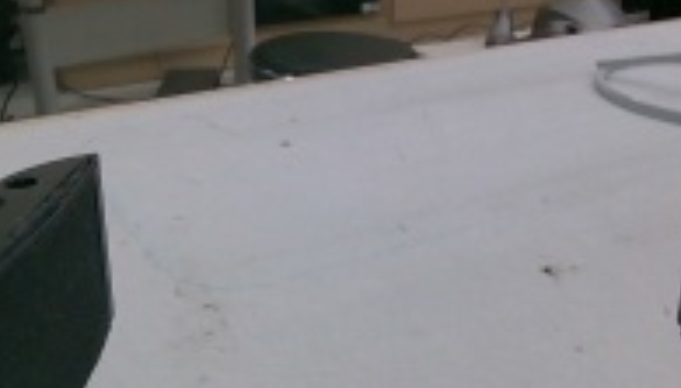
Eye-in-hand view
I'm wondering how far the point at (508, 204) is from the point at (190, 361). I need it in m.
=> ~0.180 meters
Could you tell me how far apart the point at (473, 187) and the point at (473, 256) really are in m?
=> ~0.078 meters
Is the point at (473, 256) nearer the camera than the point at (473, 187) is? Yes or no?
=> Yes
